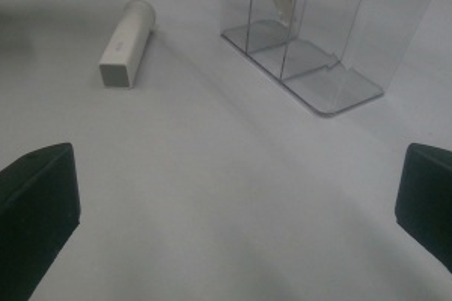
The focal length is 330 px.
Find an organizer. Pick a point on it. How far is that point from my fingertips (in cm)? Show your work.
Where the fingertips would meet: at (227, 151), depth: about 11.2 cm
Organizer: at (324, 8), depth: about 16.7 cm
Ahead = object depth - fingertip depth = 16.7 - 11.2 = 5.5 cm
Right of the fingertips: about 5.4 cm
Down from the fingertips: about -7.0 cm
Straight-line distance = sqrt(ahead^2 + right^2 + down^2) = sqrt(5.5^2 + 5.4^2 + (-7.0)^2) = 10.4 cm
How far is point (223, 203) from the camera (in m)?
0.152
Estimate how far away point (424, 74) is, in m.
0.235
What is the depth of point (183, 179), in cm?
16.2
